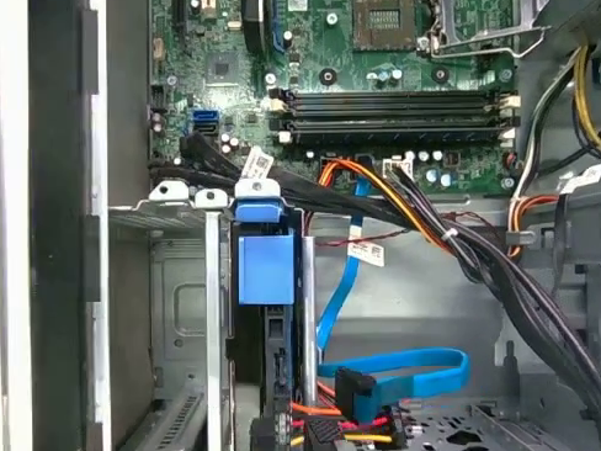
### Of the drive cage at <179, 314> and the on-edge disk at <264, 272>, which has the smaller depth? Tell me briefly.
The on-edge disk, it seems.

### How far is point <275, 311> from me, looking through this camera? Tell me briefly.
Depth: 19 centimeters.

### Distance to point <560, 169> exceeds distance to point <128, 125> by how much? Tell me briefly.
8 centimeters behind.

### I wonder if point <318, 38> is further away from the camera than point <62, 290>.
Yes

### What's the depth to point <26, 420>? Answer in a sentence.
I'd say 33 centimeters.

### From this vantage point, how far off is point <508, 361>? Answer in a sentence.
It's about 29 centimeters away.

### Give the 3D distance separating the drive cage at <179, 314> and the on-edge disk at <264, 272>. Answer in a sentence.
That's roughly 17 centimeters.

